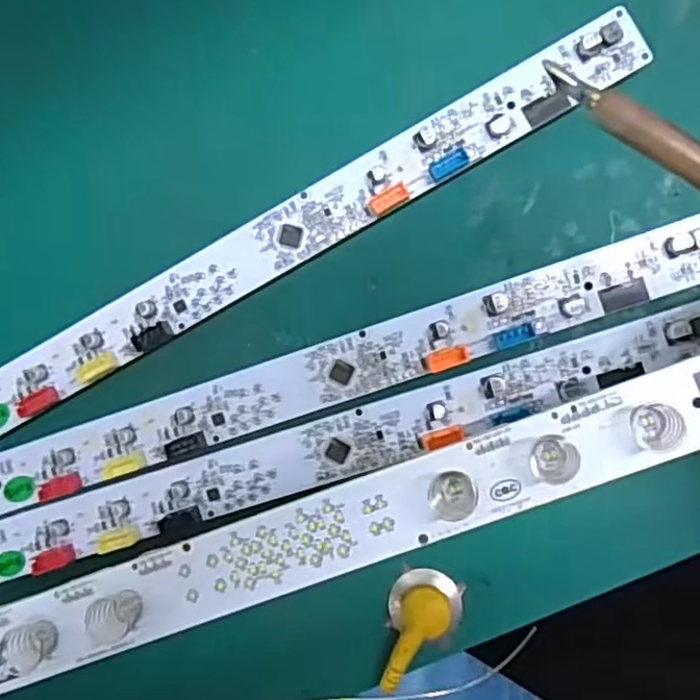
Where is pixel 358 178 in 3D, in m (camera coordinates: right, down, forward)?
(0.003, -0.059, 0.223)

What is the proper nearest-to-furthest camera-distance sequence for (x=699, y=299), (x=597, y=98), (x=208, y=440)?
(x=597, y=98)
(x=699, y=299)
(x=208, y=440)

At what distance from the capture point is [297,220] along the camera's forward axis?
225 millimetres

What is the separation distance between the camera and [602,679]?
0.473 m

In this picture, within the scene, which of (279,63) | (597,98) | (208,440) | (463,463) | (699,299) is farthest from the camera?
(279,63)

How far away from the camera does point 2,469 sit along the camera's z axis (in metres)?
0.238

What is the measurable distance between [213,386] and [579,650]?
0.391 m

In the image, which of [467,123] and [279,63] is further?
[279,63]

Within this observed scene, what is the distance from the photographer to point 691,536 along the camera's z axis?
221 millimetres

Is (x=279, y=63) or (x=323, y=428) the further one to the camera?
(x=279, y=63)

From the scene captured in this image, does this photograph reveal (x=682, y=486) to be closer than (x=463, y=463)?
No

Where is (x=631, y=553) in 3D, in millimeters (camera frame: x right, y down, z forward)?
(95, 68, 223)

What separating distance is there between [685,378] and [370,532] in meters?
0.088

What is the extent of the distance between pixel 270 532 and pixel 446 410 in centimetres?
7.5

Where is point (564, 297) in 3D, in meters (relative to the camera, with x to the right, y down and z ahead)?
(0.070, -0.017, 0.215)

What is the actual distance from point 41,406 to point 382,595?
138mm

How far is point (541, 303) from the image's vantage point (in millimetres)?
216

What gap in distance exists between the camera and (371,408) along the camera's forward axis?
22.3 cm

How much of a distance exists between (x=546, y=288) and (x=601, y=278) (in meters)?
0.018

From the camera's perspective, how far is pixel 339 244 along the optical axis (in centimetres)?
22.6

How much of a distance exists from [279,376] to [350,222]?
0.192 feet

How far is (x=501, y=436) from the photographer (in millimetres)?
168

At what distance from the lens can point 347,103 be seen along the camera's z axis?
0.479 meters
